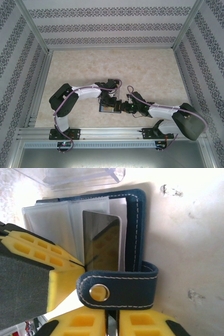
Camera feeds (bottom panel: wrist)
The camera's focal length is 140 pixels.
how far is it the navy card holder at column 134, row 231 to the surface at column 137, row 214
0.9 centimeters
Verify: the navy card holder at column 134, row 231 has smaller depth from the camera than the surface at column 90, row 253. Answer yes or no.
yes
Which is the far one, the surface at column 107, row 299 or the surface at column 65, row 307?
the surface at column 65, row 307
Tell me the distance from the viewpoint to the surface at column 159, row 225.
7.4 centimeters
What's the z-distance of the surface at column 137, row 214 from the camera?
7.6 centimeters
